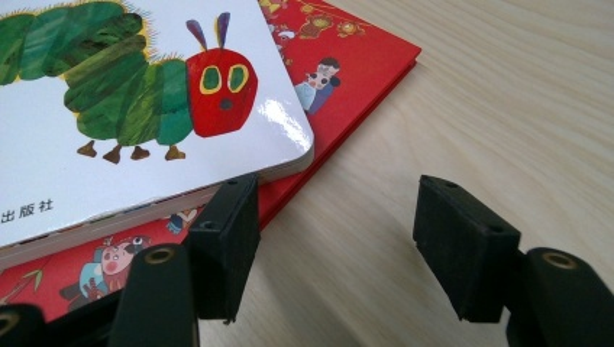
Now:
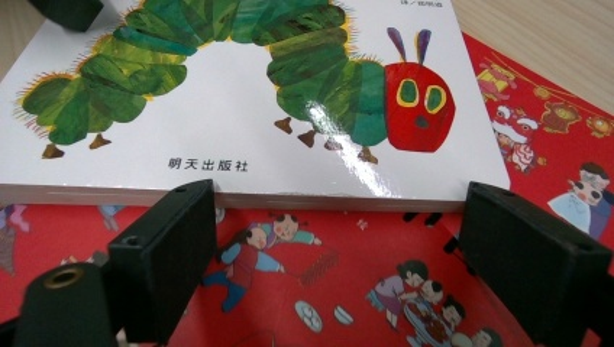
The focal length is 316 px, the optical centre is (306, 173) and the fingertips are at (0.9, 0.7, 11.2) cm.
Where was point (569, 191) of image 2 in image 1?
[304, 81]
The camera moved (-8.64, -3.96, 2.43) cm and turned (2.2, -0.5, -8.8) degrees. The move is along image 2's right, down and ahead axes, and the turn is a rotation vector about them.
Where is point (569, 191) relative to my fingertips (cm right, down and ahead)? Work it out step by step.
Match in image 1: (304, 81)
Lens distortion: small
Without the rotation = (304, 81) rotated by (-2.2, 0.5, 8.8) degrees = (320, 95)
Parallax in x = 320 − 569 = -249 px
Pixels from centre = 320 − 306 = 14 px
Depth = (focal length × move right − pixels from centre × move ahead) ÷ parallax = (316 × (-8.64) − 14 × 2.43) ÷ (-249) = (-2730.24 − 34.02) ÷ (-249) = -2764.26 ÷ (-249) = 11.1 cm
Right of the camera ≈ 9.4 cm
Down from the camera ≈ 0.6 cm
From the fingertips = (right, down, depth) − fingertips = (9.4, 0.6, 11.1) − (0.9, 0.7, 11.2) = (8.5, -0.1, -0.1) cm
Would the fingertips close on that exact spot? no
